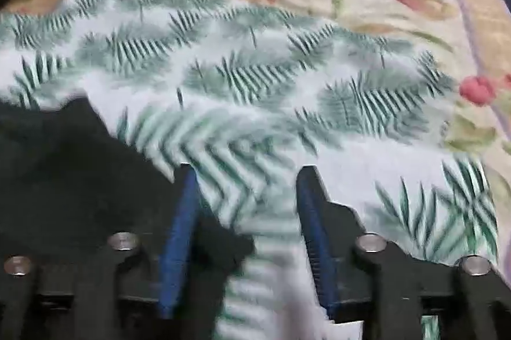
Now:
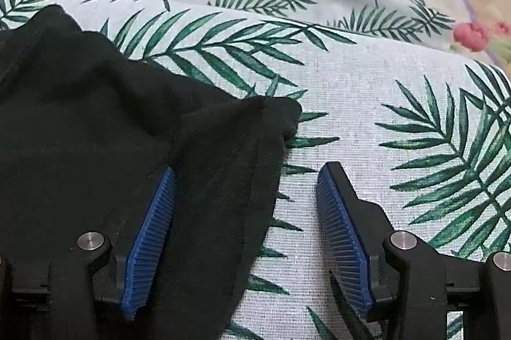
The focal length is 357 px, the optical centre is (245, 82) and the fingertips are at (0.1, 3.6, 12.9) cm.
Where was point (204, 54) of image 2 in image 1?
[209, 157]
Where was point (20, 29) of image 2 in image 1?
[49, 113]
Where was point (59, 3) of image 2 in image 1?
[84, 88]
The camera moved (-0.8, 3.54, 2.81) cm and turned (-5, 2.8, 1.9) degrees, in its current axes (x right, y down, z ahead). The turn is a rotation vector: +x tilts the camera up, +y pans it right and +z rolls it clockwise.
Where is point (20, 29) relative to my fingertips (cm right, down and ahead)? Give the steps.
Match in image 1: (49, 113)
Lens distortion: too large to triangulate
Depth by eye ~ 16.8 cm
Right of the camera ~ -12.4 cm
Down from the camera ~ -2.9 cm
From the fingertips = (right, down, depth) - fingertips = (-12.4, -2.9, 16.8) - (0.1, 3.6, 12.9) = (-12.5, -6.5, 3.9) cm
Between the fingers? no
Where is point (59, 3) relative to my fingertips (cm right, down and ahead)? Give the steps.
Match in image 1: (84, 88)
Lens distortion: too large to triangulate
Depth by eye ~ 20.1 cm
Right of the camera ~ -11.8 cm
Down from the camera ~ -5.0 cm
From the fingertips = (right, down, depth) - fingertips = (-11.8, -5.0, 20.1) - (0.1, 3.6, 12.9) = (-11.9, -8.6, 7.2) cm
Between the fingers? no
